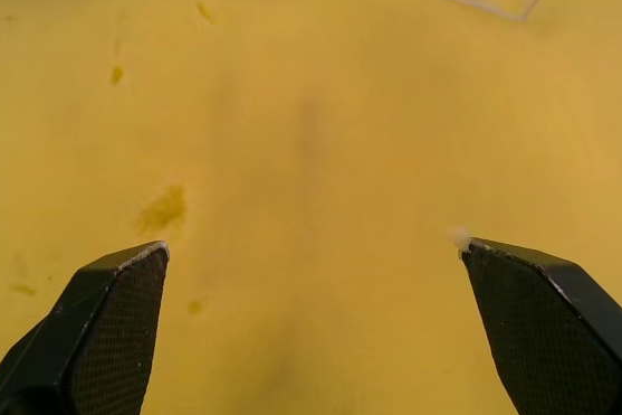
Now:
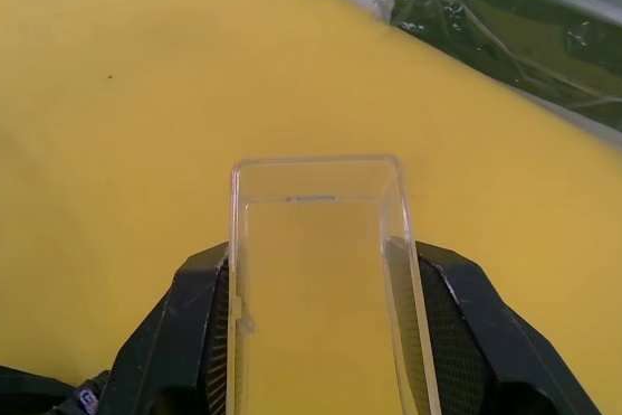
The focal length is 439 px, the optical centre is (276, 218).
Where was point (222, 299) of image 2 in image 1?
on the gripper
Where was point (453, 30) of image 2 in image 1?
out of view
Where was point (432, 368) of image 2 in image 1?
on the gripper
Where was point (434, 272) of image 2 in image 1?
on the gripper
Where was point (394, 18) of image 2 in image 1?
out of view
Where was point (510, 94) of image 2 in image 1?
out of view
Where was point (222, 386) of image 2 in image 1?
on the gripper
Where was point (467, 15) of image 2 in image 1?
out of view
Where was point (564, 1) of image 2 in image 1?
out of view
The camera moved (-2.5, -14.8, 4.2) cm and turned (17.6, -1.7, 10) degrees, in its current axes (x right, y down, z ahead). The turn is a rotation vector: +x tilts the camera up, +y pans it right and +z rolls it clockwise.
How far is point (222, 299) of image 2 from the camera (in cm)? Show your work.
Same point in image 1: it moves with the camera, so can't triangulate
Estimated depth ≈ 7.6 cm
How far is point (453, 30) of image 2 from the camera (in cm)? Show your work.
Same point in image 1: out of view, so can't triangulate
Estimated depth ≈ 33.6 cm
